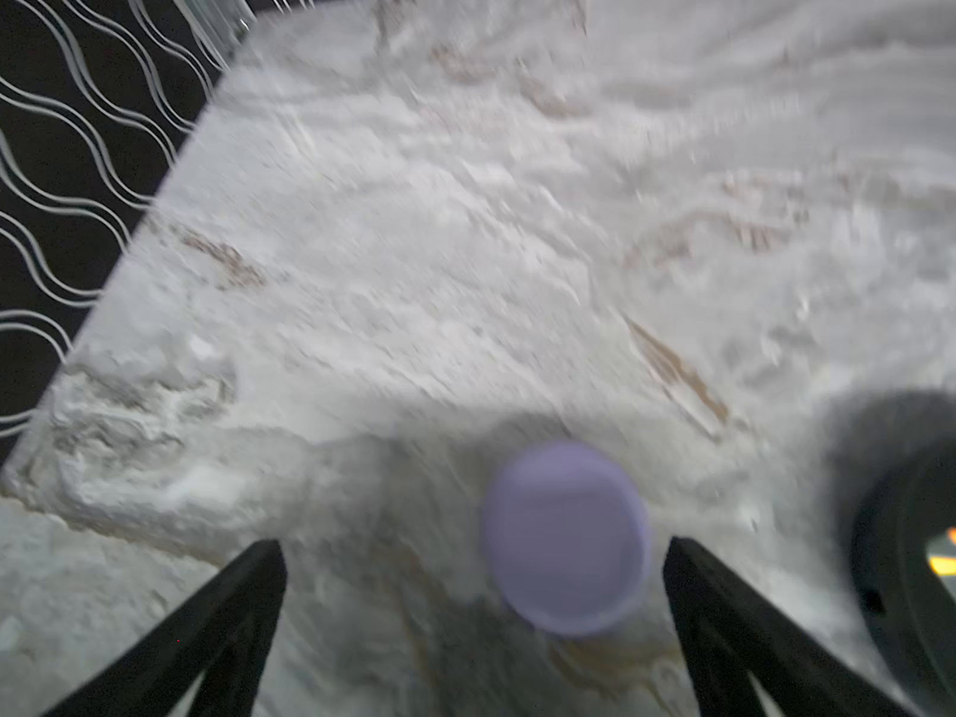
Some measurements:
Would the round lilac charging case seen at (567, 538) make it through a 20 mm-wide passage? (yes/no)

no

